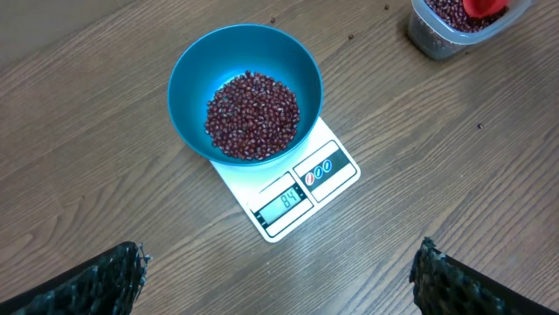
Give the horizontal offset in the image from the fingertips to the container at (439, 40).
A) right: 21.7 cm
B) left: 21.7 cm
A)
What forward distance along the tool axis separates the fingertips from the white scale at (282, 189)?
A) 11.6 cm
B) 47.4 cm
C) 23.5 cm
C)
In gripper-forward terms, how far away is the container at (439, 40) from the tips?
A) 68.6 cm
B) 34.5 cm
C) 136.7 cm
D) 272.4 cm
B)
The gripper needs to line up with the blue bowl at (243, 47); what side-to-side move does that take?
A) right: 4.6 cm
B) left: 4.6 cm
B)
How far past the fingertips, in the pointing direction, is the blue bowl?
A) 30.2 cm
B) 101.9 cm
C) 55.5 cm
A)
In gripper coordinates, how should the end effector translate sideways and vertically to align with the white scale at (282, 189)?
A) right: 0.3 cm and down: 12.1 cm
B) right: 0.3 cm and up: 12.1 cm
A)
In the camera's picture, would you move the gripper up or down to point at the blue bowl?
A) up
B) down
A)
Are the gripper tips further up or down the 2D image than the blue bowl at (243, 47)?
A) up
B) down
B)
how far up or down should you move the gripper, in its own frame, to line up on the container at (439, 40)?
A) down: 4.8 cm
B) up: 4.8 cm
B)
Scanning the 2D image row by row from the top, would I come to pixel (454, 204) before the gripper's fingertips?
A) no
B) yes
B)
